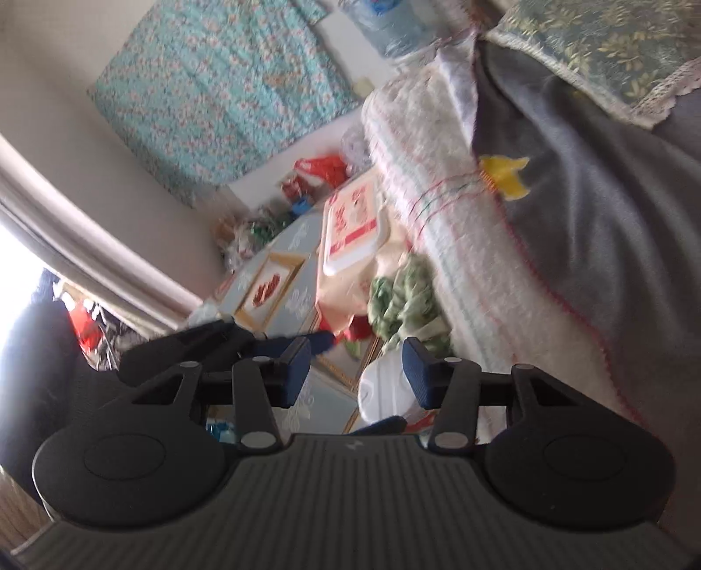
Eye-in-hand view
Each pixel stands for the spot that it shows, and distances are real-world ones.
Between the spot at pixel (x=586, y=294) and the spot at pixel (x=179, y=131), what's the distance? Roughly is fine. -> about 1984 mm
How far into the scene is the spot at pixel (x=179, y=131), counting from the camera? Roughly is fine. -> about 1565 mm
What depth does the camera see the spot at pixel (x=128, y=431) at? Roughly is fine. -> about 50 mm
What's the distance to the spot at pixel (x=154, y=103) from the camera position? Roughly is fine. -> about 1432 mm
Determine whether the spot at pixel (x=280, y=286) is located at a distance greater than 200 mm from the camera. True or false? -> true
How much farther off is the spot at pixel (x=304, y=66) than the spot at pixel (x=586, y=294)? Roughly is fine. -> about 1283 mm
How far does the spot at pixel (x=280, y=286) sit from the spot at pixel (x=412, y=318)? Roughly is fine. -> about 305 mm
